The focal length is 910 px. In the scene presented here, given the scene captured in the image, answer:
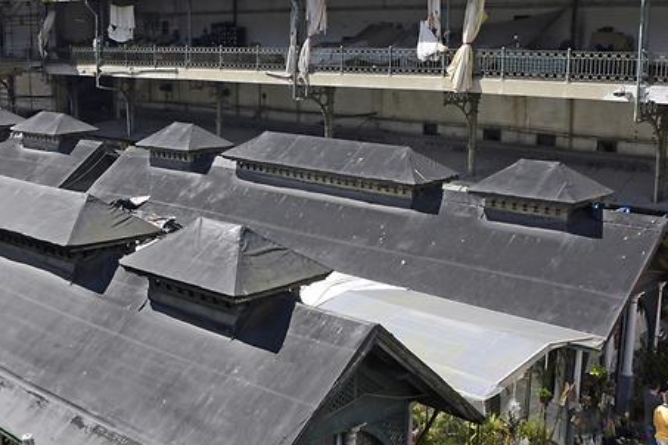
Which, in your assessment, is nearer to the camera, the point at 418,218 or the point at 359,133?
the point at 418,218

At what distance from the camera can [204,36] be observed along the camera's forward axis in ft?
120

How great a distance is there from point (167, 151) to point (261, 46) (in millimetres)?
13083

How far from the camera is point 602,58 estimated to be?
23375mm

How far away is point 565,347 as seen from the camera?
14.1m

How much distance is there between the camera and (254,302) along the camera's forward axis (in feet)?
34.6

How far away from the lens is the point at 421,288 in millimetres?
16315

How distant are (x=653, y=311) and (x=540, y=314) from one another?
2.81 metres

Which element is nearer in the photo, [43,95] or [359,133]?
[359,133]

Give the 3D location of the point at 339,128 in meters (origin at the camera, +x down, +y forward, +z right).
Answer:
(-3.35, 32.81, 0.18)

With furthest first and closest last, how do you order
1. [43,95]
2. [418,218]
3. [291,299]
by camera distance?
[43,95]
[418,218]
[291,299]

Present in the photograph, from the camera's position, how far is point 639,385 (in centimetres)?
1643

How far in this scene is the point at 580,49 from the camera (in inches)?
1067

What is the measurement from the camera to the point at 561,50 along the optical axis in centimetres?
2654

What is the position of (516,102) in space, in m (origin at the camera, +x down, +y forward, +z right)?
(-3.67, 28.59, 5.53)

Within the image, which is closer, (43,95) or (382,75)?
(382,75)

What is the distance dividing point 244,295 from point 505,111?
20287 millimetres

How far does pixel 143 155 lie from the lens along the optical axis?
2403 centimetres

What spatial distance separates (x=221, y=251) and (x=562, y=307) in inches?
258

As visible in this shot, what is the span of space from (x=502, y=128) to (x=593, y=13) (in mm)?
4286

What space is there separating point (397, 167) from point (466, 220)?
1.97m

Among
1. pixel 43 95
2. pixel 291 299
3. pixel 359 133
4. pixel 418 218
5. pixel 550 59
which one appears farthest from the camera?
pixel 43 95

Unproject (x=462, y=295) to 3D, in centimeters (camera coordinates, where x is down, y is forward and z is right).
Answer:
(125, 1587, 217)
